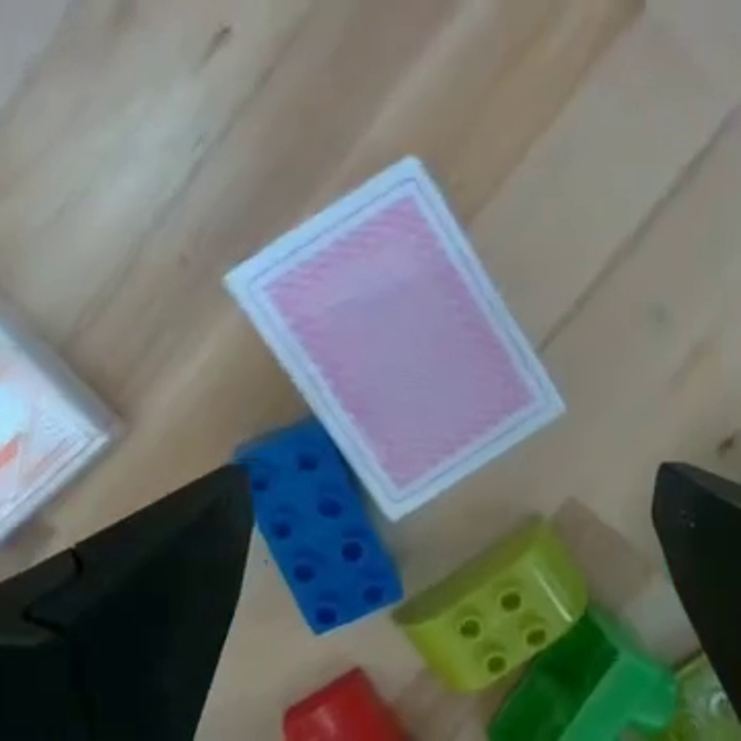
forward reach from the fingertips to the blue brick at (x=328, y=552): 8 cm
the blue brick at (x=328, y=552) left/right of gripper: Left
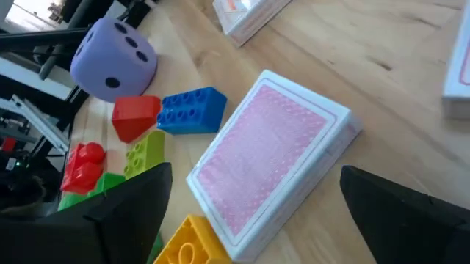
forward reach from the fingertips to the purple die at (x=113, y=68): 20 cm
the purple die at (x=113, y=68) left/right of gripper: Left
